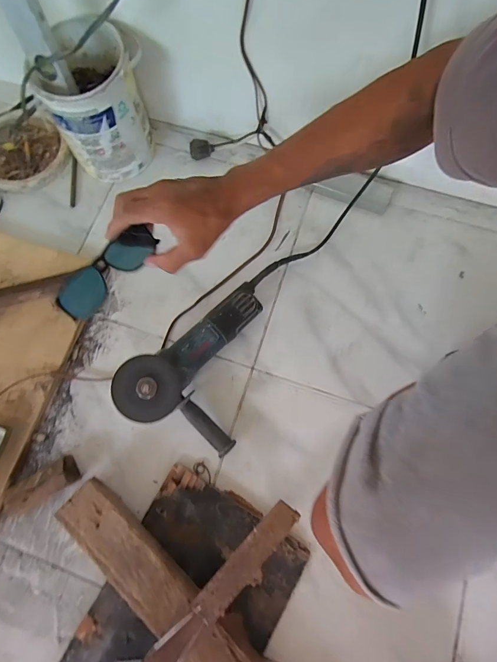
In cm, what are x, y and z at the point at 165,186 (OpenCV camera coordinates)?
(-8.6, -14.8, 36.5)

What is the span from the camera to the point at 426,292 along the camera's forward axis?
26.68 inches

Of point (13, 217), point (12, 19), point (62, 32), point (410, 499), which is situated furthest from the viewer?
point (13, 217)

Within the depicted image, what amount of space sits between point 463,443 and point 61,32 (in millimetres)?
850

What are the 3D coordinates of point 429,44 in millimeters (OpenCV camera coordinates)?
(257, -407, 530)

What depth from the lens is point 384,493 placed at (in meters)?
0.31

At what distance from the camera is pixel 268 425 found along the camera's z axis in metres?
0.61

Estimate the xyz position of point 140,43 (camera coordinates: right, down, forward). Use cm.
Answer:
(-19.0, -50.2, 62.2)

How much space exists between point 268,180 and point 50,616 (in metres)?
0.69

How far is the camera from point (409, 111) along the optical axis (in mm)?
349

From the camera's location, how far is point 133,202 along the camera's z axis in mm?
363

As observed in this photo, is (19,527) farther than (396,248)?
No

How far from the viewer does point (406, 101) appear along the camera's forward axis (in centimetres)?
34.4

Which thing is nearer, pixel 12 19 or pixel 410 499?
pixel 410 499

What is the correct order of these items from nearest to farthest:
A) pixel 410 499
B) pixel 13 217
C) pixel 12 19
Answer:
1. pixel 410 499
2. pixel 12 19
3. pixel 13 217

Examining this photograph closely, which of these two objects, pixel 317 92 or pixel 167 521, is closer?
pixel 167 521

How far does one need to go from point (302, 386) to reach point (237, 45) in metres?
0.57

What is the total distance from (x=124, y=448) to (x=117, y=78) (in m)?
0.61

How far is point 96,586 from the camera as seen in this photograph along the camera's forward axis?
20.99 inches

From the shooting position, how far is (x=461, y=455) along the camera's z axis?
309 millimetres

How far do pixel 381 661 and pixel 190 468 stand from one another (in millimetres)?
384

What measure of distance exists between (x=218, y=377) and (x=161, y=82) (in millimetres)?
578

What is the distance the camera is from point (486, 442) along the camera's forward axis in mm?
307
